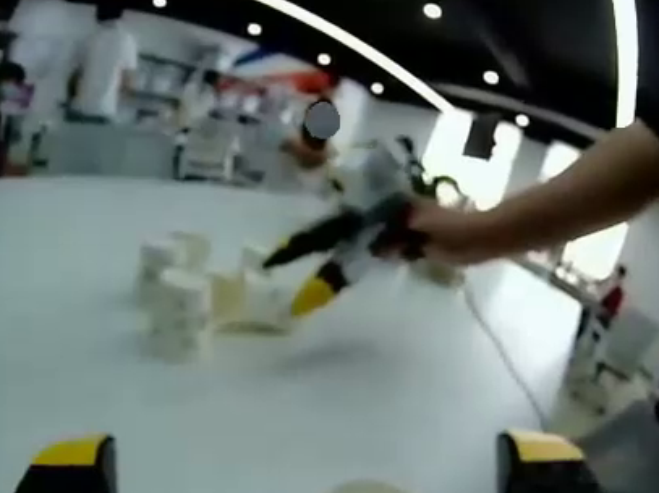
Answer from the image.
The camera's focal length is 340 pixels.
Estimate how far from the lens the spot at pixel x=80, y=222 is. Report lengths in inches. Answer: 21.6 inches.
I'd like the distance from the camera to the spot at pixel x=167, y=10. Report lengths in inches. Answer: 142.9 inches.
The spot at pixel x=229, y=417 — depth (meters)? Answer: 0.266 meters.
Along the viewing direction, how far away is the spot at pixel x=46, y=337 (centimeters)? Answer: 25.7 centimeters.
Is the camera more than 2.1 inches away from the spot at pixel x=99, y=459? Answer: Yep.
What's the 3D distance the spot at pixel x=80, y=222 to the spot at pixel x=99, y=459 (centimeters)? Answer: 65.1 centimeters.
